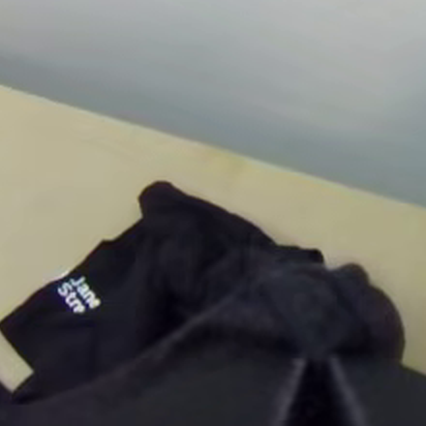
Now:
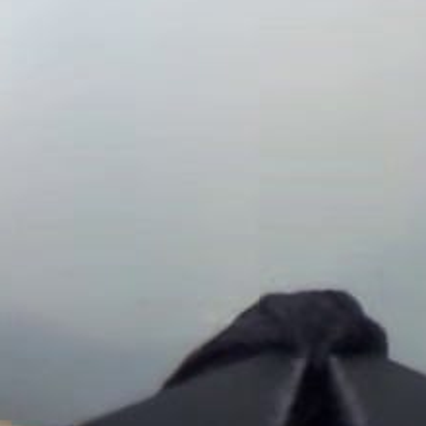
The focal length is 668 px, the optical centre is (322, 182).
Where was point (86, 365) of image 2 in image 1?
[145, 28]
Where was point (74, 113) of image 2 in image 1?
out of view
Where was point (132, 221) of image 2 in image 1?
out of view
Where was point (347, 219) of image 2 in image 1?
out of view
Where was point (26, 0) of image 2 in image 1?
out of view
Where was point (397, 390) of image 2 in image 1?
on the gripper
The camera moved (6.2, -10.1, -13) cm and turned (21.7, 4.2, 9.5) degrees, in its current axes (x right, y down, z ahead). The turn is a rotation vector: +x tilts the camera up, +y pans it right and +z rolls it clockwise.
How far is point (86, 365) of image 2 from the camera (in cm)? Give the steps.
In image 1: (145, 28)
Lens distortion: too large to triangulate
Depth ≈ 76.4 cm
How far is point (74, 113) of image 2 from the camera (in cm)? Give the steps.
In image 1: out of view, so can't triangulate
Depth ≈ 61.1 cm
